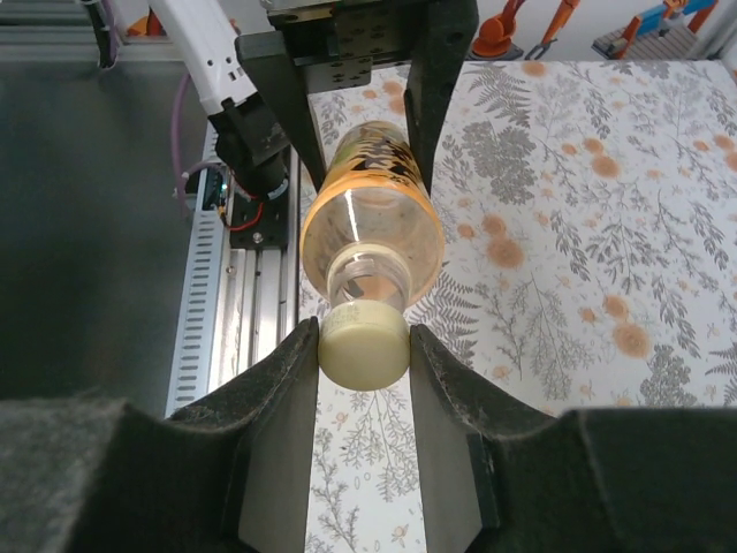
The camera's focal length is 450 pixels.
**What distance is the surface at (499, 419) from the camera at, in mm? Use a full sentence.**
Seen from the camera, the surface at (499, 419) lies at a depth of 72 millimetres.

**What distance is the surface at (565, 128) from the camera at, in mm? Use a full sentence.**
Seen from the camera, the surface at (565, 128) lies at a depth of 674 millimetres.

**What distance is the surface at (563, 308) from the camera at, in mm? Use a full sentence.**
Seen from the camera, the surface at (563, 308) lies at a depth of 532 millimetres.

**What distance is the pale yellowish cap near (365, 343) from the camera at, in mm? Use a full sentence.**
Seen from the camera, the pale yellowish cap near (365, 343) lies at a depth of 137 millimetres.

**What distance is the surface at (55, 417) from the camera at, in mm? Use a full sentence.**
Seen from the camera, the surface at (55, 417) lies at a depth of 34 millimetres.

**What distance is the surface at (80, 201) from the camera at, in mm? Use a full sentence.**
Seen from the camera, the surface at (80, 201) lies at a depth of 582 millimetres.

